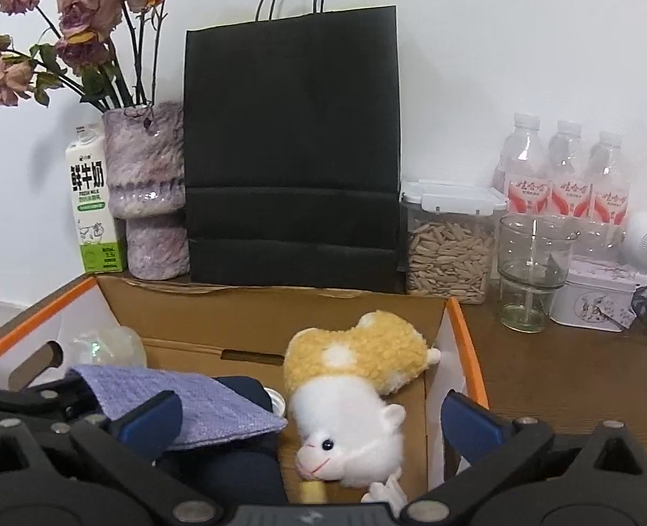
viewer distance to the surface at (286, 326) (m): 0.327
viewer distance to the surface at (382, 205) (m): 0.416
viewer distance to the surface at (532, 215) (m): 0.418
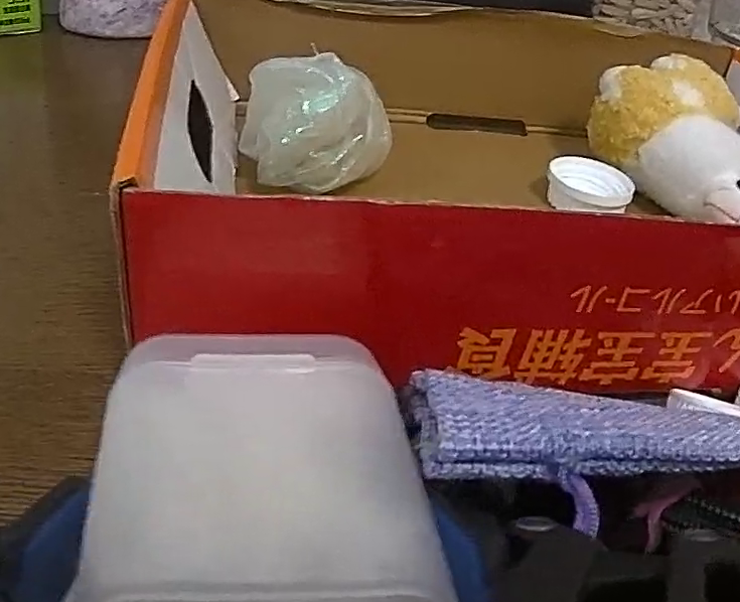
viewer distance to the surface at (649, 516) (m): 0.166
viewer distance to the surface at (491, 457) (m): 0.128
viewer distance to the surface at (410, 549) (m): 0.112
